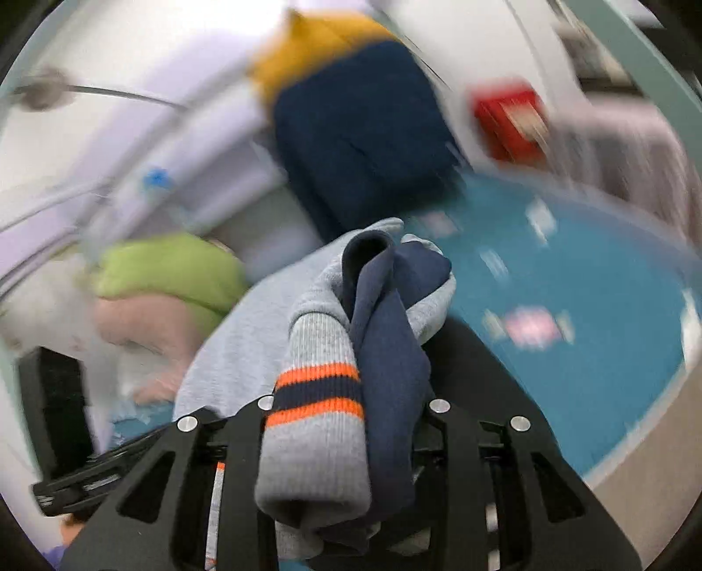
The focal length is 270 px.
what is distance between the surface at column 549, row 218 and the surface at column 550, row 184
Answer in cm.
roughly 10.7 centimeters
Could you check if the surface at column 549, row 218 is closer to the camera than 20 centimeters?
no
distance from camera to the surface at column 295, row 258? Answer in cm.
roughly 123.1 centimeters
